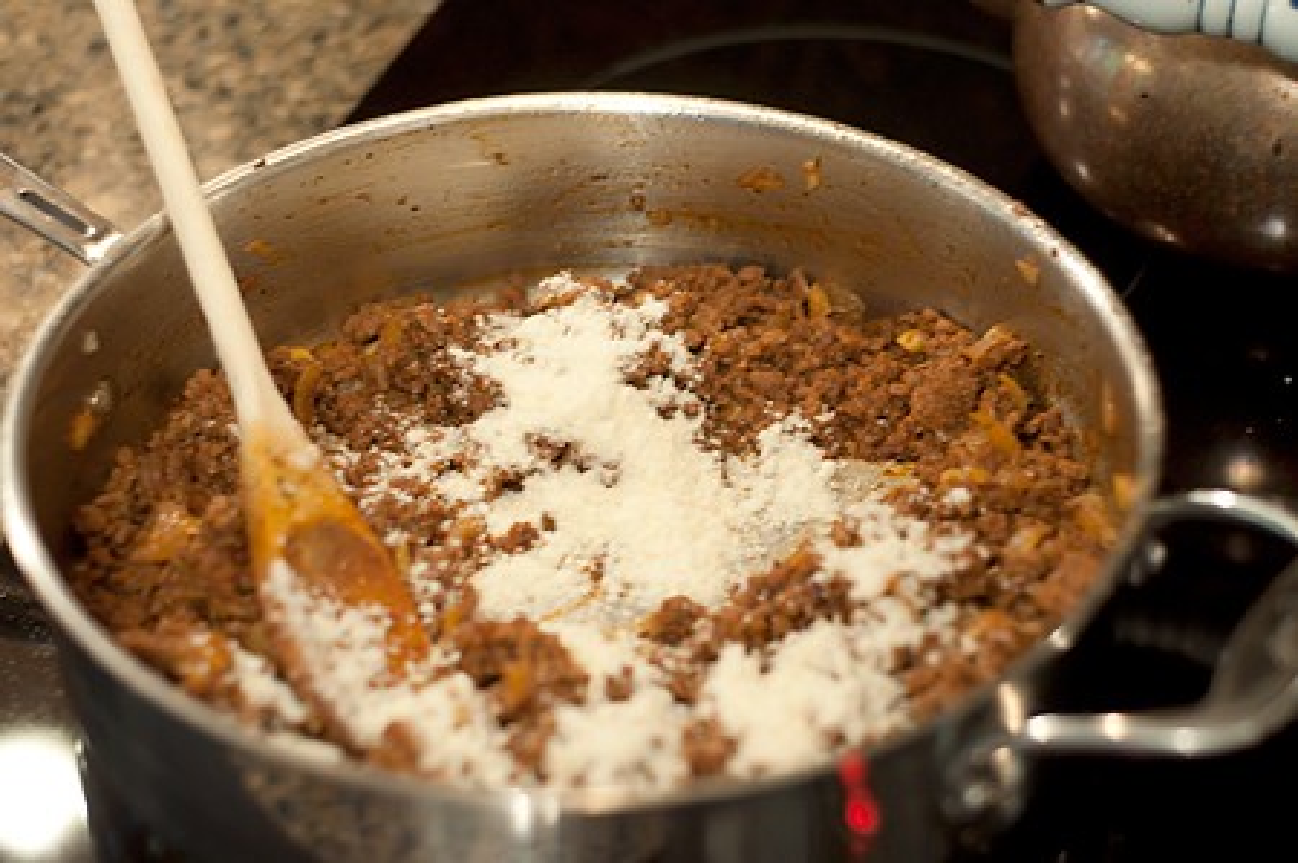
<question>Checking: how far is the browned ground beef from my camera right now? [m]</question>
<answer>0.732 m</answer>
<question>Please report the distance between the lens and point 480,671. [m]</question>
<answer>0.636 m</answer>
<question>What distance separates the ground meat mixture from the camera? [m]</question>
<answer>0.690 m</answer>
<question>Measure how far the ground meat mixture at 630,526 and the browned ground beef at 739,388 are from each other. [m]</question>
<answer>0.063 m</answer>
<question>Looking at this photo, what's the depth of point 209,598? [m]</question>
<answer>0.662 m</answer>
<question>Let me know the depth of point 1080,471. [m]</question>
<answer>0.691 m</answer>
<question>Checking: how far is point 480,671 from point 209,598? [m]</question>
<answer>0.074 m</answer>
